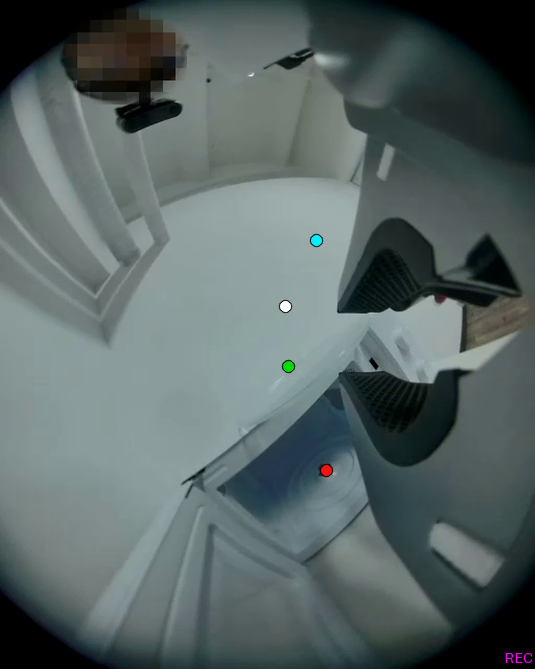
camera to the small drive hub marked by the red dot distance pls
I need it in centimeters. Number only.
26.7
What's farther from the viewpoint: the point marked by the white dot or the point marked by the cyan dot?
point marked by the cyan dot
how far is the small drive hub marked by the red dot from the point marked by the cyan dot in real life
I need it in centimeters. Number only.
103.5
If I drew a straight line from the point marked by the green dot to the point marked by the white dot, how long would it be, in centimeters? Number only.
24.5
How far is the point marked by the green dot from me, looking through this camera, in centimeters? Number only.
55.6
